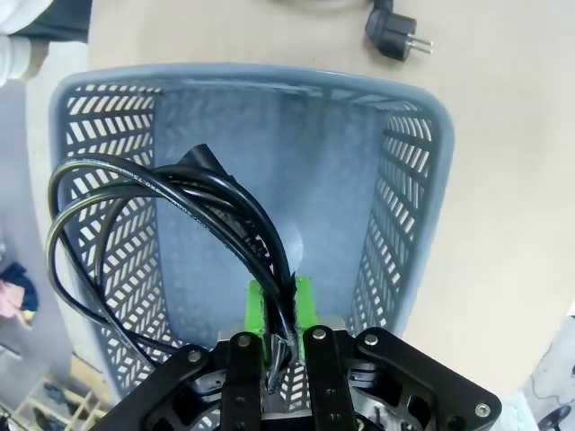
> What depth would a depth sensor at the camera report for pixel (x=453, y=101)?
240 millimeters
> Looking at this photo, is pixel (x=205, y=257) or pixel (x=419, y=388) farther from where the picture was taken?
pixel (x=205, y=257)
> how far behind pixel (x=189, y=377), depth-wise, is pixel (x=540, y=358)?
244 millimeters
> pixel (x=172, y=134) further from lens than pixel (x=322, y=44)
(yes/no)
yes
